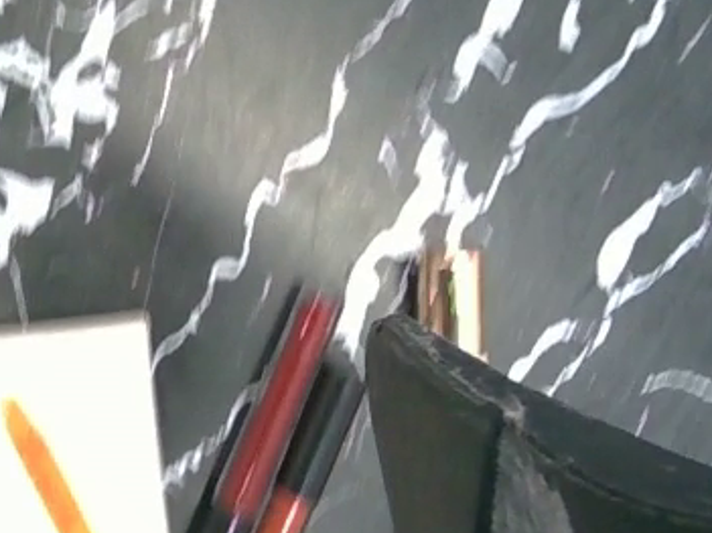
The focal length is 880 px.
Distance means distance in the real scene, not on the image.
the point at <130, 242> distance from the point at <246, 53>: 6 centimetres
tan stick visible: yes
red sticks (x, y): <280, 412>
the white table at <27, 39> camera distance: no white table visible
